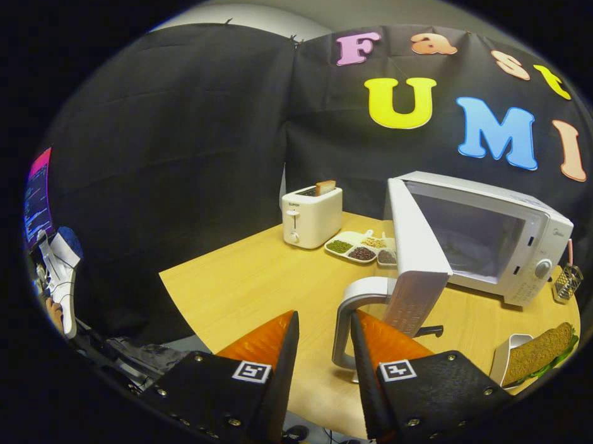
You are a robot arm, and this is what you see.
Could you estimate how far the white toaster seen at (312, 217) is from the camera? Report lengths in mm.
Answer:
approx. 556mm
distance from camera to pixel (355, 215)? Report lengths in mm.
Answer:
approx. 864mm
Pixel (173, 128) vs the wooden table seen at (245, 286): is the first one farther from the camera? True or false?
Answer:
true
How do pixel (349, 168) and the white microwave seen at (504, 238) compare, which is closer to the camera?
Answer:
the white microwave seen at (504, 238)
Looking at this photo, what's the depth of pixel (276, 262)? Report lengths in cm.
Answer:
approx. 53.5cm
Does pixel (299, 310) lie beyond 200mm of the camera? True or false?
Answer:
true
